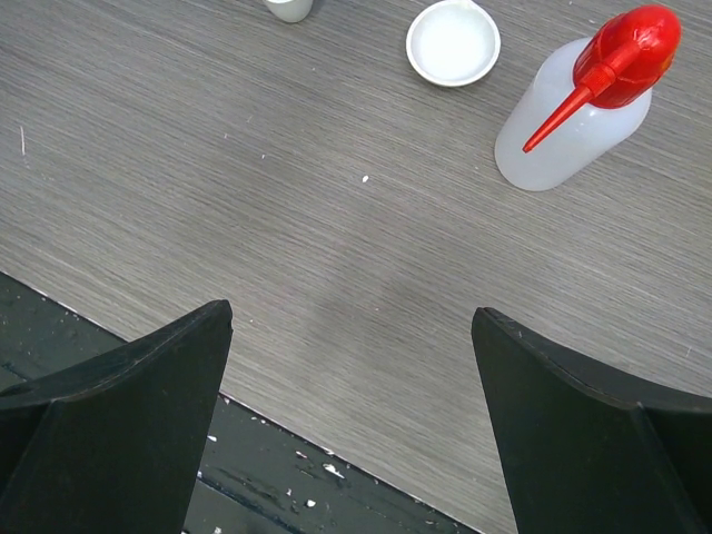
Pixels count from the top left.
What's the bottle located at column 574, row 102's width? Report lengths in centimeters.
That'd be about 5.6cm.
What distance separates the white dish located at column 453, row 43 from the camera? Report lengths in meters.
Looks like 0.316m.
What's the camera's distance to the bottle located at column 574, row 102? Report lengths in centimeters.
The depth is 18.0cm.
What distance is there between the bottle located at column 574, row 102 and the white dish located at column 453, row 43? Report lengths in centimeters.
It comes to 16.7cm.
